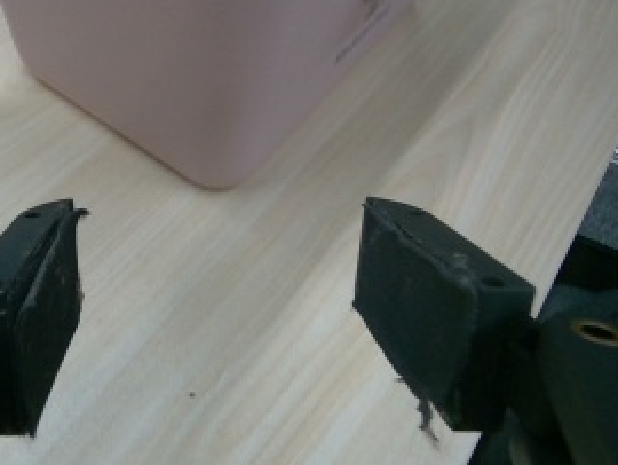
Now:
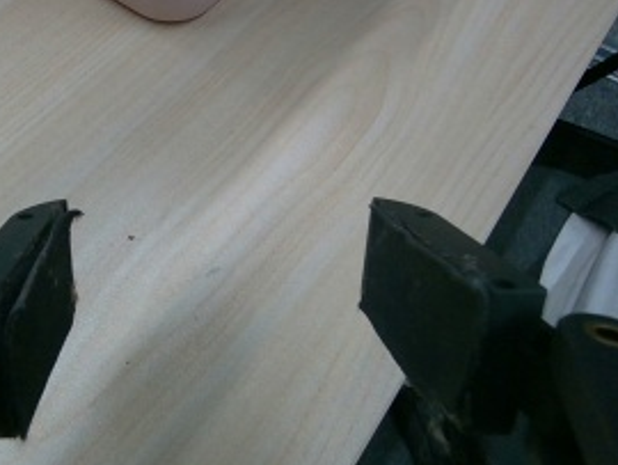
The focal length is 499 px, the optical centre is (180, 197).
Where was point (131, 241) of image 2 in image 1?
[191, 398]
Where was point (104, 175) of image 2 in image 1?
[166, 334]
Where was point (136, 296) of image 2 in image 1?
[197, 452]
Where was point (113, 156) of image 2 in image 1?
[173, 316]
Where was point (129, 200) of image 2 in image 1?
[188, 359]
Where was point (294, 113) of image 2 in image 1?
[325, 276]
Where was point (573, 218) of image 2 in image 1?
hidden
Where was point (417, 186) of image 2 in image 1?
hidden
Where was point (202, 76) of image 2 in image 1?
[246, 240]
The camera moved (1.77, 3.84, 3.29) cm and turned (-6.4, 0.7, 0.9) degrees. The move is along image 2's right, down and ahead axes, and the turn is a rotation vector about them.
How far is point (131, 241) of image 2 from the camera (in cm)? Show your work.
In image 1: (191, 398)
Lens distortion: small
Corrected for the turn = (191, 398) rotated by (6.4, -0.7, -0.9) degrees = (187, 336)
Parallax in y = 336 − 241 = 95 px
Pixels from centre = 336 − 197 = 139 px
Depth = (focal length × move down − pixels from centre × move ahead) ÷ parallax = (499 × 3.84 − 139 × 3.29) ÷ 95 = (1916.16 − 457.31) ÷ 95 = 1458.85 ÷ 95 = 15.4 cm
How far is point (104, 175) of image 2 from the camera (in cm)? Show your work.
In image 1: (166, 334)
Lens distortion: small
Corrected for the turn = (166, 334) rotated by (6.4, -0.7, -0.9) degrees = (162, 276)
Parallax in y = 276 − 175 = 101 px
Pixels from centre = 276 − 197 = 79 px
Depth = (focal length × move down − pixels from centre × move ahead) ÷ parallax = (499 × 3.84 − 79 × 3.29) ÷ 101 = (1916.16 − 259.91) ÷ 101 = 1656.25 ÷ 101 = 16.4 cm
